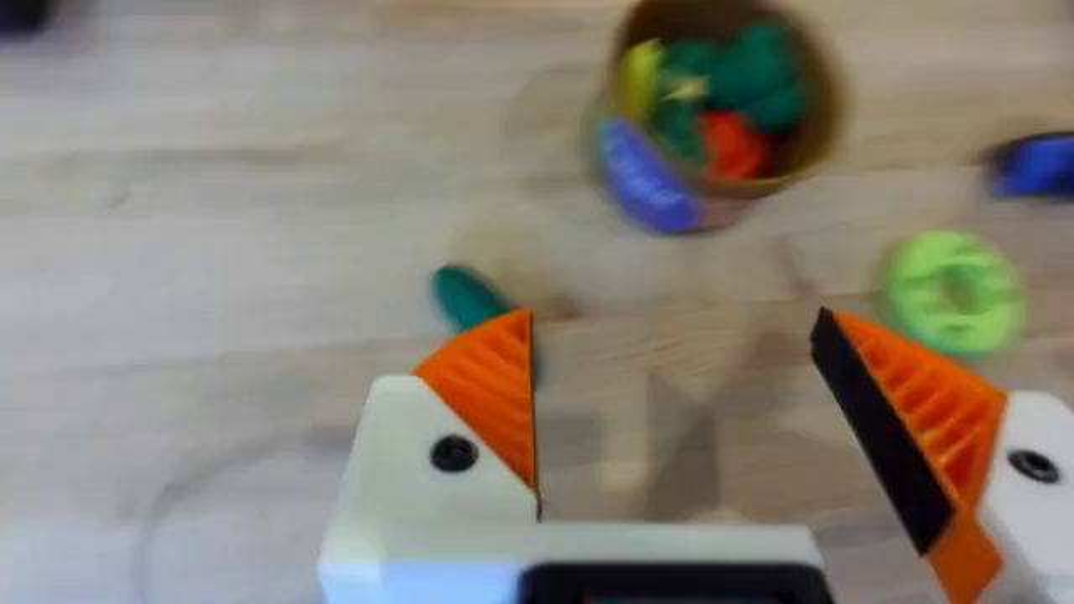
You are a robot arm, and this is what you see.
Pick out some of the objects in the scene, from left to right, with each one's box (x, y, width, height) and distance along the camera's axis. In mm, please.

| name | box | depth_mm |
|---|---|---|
| dark green object | [431, 265, 81, 67] | 361 |
| brown round container | [596, 0, 248, 230] | 355 |
| yellow object | [619, 39, 44, 83] | 356 |
| dark green object | [653, 101, 55, 62] | 363 |
| dark green object | [661, 40, 62, 36] | 378 |
| yellow object | [665, 77, 43, 24] | 369 |
| red object | [700, 112, 69, 68] | 375 |
| dark green object | [705, 23, 90, 86] | 360 |
| dark green object | [738, 81, 68, 52] | 367 |
| lime green ring | [883, 232, 142, 127] | 433 |
| blue and black object | [992, 131, 82, 67] | 450 |

